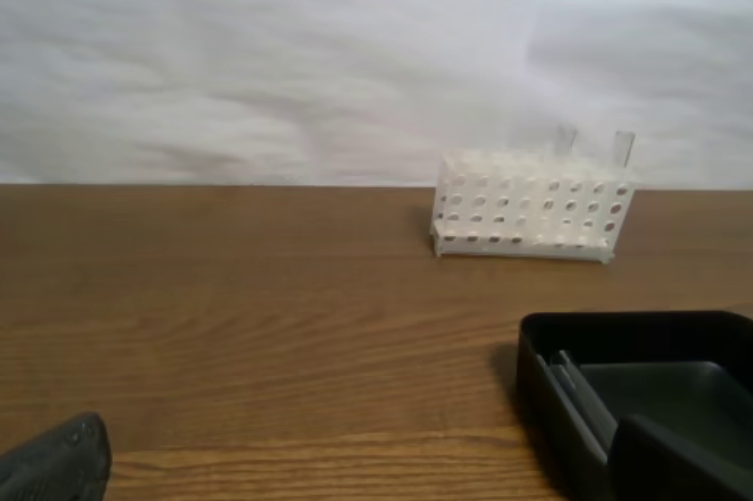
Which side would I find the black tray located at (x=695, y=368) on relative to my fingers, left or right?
Going by the photo, right.
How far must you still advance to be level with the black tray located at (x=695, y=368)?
The black tray located at (x=695, y=368): 0.240 m.
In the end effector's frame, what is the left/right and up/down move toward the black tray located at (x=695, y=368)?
It's 0.247 m right and 0.170 m down.
